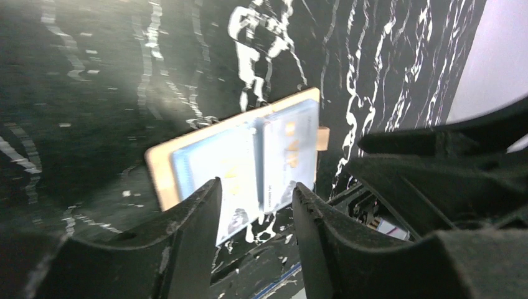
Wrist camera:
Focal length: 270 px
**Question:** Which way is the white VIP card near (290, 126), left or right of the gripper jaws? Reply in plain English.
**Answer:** From the hand's current position, the white VIP card near (290, 126) is to the right.

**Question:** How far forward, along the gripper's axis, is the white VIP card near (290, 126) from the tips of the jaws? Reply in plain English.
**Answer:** Ignoring sideways offset, the white VIP card near (290, 126) is ahead of the fingertips along the gripper's axis by 0.075 m.

